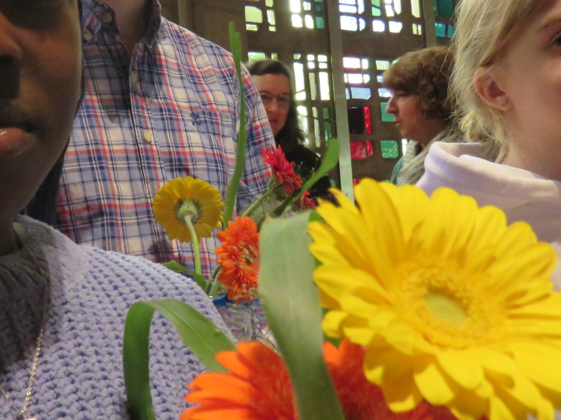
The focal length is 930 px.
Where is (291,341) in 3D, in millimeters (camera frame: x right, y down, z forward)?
(3, 38, 267)

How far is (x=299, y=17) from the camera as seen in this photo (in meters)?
4.78

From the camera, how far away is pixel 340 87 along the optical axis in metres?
4.91

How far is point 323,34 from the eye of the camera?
4863 millimetres

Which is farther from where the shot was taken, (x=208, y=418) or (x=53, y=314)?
(x=53, y=314)

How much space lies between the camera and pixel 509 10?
132 centimetres

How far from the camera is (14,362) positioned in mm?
615

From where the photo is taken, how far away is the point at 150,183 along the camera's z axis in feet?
4.55

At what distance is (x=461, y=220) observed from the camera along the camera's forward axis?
0.30 meters

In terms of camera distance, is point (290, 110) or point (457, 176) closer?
point (457, 176)

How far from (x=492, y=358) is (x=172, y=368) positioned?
49 centimetres

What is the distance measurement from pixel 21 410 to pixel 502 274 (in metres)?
0.40

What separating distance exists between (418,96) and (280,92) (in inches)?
16.5

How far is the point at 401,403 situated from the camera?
0.26m

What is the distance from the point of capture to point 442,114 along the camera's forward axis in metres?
2.77

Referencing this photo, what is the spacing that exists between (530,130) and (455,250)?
1.10 meters

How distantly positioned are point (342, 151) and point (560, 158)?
344 centimetres

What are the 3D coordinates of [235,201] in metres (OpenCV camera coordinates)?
(-0.06, -0.01, 1.27)

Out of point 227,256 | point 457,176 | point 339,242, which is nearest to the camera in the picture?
point 339,242

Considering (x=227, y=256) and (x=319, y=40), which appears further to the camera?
(x=319, y=40)

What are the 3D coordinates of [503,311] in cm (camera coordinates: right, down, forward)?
(7, 3, 29)

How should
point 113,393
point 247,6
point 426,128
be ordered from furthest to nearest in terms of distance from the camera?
point 247,6
point 426,128
point 113,393

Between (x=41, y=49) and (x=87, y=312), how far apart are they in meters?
0.22
